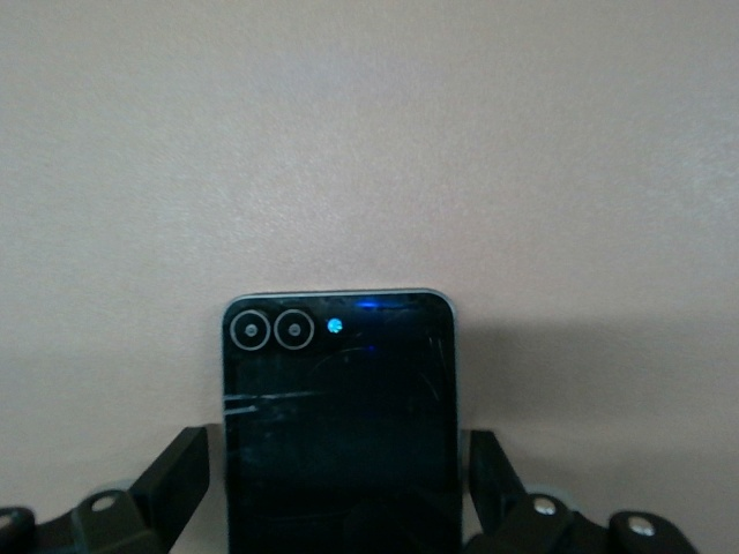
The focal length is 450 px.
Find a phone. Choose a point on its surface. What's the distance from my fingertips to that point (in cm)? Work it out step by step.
Where the fingertips would meet: pixel (342, 441), depth ≈ 16.4 cm
Phone: pixel (340, 380), depth ≈ 13.4 cm
Ahead = object depth − fingertip depth = 13.4 − 16.4 = -3.0 cm
Right of the fingertips ≈ 0.1 cm
Down from the fingertips ≈ -2.9 cm
Straight-line distance = √(ahead² + right² + down²) = √((-3.0)² + 0.1² + (-2.9)²) = 4.2 cm
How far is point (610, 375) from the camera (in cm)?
14.6
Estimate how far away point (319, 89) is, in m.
0.149
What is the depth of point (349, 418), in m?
0.134
